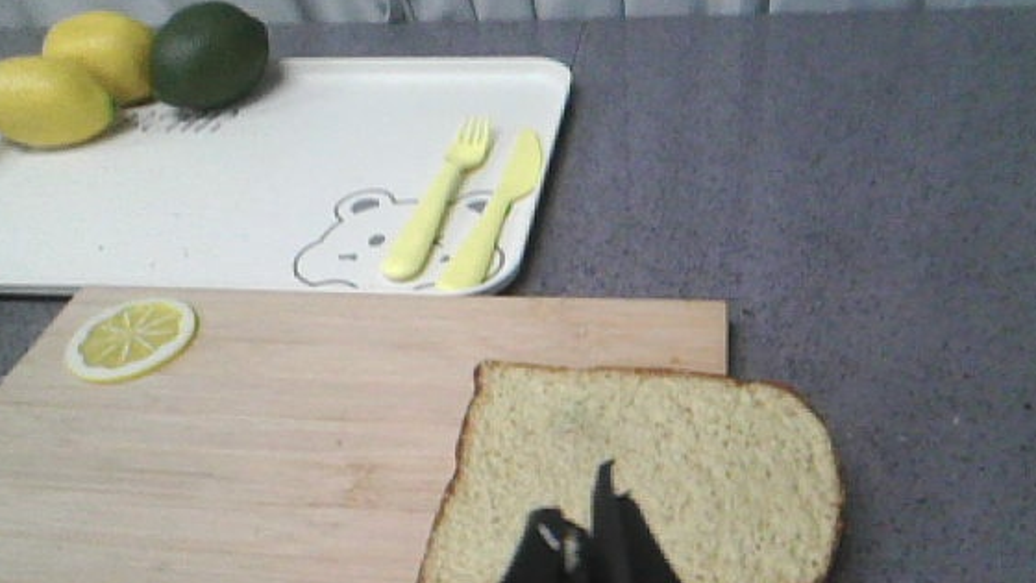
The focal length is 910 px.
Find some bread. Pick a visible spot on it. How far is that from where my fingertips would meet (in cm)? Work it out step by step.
Where the fingertips would meet: pixel (592, 574), depth ≈ 11.7 cm
Bread: pixel (726, 461), depth ≈ 33.0 cm
Ahead = object depth - fingertip depth = 33.0 - 11.7 = 21.3 cm
Right of the fingertips ≈ 5.4 cm
Down from the fingertips ≈ 1.8 cm
Distance = √(ahead² + right² + down²) = √(21.3² + 5.4² + 1.8²) = 22.0 cm
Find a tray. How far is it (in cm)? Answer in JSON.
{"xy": [285, 189], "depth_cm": 55.4}
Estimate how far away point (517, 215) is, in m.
0.509
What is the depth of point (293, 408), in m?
0.395
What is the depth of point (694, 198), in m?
0.520
